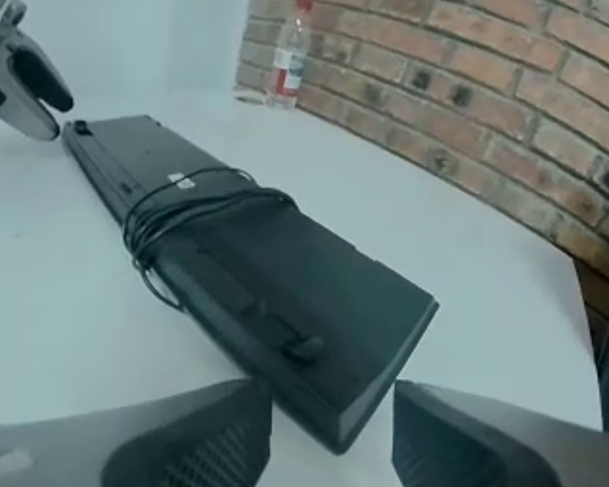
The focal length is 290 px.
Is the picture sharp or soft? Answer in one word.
Soft
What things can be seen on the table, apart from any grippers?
A black keyboard with its cable, and a bottle
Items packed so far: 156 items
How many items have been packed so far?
So far, 156 items have been packed.
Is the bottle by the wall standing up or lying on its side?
The bottle is standing upright.
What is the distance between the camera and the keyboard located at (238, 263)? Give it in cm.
16.8 centimetres.
